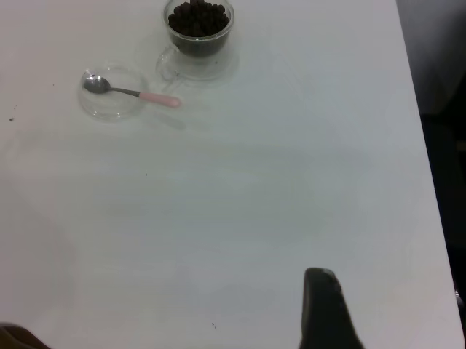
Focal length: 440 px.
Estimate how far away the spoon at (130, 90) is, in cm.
56.4
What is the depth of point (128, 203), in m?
0.500
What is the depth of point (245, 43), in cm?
62.4
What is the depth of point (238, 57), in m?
0.611
